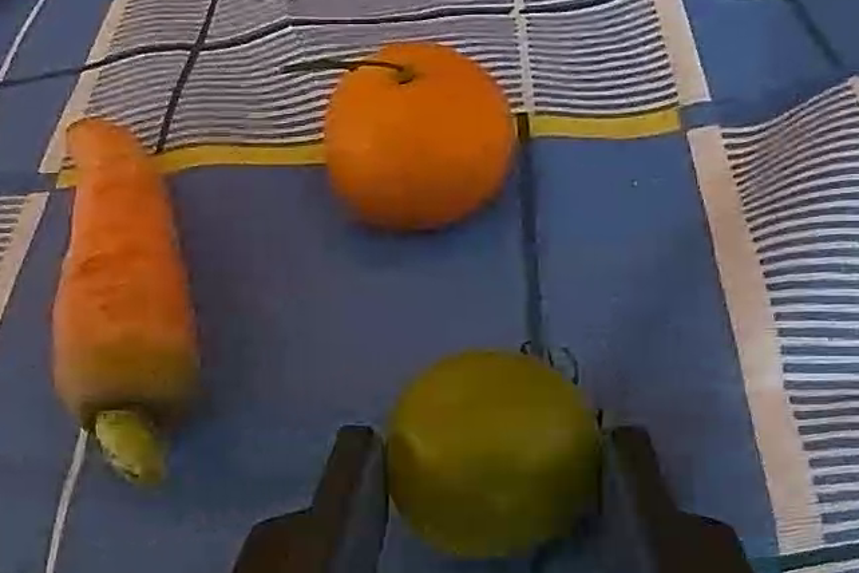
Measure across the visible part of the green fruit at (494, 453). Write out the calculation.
Real span ≈ 3.1 cm
Edges: (494, 351), (494, 556)
Span in pixels = 556 - 351 = 205 px
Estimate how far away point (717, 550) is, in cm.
8.8
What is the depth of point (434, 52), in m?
0.17
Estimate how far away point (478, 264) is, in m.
0.17
